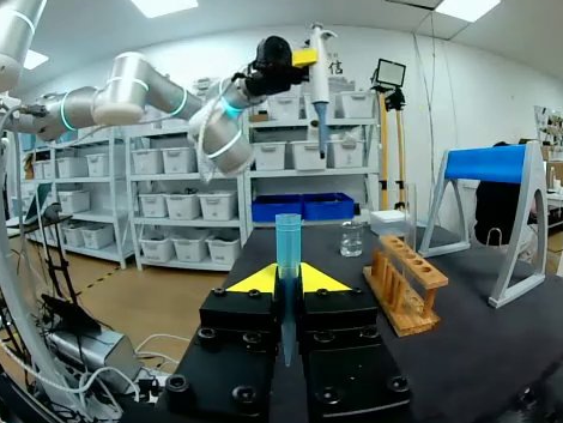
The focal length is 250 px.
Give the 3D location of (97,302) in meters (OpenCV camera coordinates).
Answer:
(-1.479, 0.803, 1.559)

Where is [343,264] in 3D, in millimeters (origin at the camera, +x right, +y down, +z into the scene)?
(149, 132, 602)

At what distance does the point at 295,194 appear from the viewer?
2621 mm

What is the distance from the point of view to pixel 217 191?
2447mm

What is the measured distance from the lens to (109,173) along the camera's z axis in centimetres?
220.8

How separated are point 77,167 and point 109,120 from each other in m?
2.717

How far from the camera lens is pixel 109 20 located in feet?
5.390

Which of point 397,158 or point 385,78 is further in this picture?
point 397,158

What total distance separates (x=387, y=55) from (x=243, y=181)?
2.157 metres

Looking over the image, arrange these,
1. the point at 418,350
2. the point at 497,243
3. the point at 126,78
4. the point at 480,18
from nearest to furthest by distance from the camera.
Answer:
the point at 418,350
the point at 126,78
the point at 497,243
the point at 480,18

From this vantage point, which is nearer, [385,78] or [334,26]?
[385,78]

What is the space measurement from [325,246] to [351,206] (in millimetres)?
1375

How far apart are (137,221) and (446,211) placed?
134.92 inches

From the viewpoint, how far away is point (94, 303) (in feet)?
5.028

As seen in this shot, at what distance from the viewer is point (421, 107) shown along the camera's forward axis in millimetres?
2387

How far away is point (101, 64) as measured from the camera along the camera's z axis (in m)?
2.428

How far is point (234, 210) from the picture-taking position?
2.265m

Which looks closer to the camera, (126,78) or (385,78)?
(126,78)

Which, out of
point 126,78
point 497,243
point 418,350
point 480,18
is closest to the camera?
point 418,350

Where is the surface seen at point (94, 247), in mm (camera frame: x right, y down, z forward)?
(-2204, 515, 2373)

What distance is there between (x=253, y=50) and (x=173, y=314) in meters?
2.666

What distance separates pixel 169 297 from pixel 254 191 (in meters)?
1.353

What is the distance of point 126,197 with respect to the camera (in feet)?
8.661
